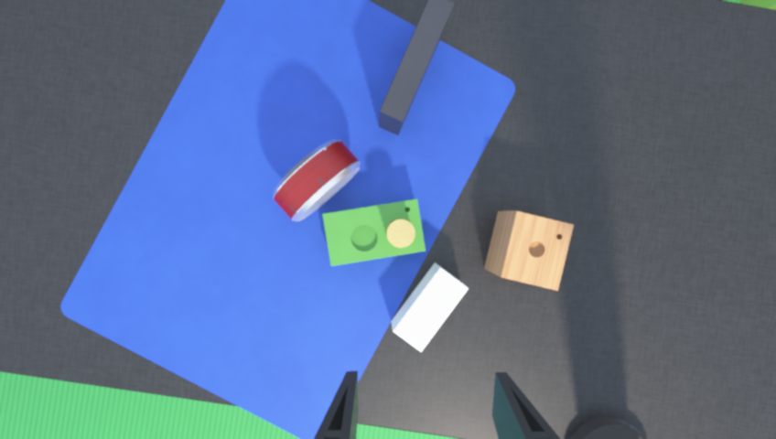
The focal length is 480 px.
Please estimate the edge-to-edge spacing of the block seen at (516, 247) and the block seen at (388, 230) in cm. 6.9
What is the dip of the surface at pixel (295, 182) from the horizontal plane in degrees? 19
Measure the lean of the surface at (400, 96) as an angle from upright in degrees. 90
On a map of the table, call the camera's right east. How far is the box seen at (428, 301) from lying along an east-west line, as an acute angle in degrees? 53
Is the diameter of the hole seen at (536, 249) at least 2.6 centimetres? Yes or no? no
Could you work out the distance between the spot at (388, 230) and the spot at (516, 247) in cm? 11.8
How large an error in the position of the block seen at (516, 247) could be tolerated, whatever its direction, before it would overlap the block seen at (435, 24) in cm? 13.2
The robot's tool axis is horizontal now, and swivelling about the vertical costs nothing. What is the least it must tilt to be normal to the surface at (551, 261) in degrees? 90
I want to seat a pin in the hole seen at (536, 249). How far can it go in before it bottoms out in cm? 0.8
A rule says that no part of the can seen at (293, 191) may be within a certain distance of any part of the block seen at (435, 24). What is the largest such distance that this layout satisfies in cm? 4.1
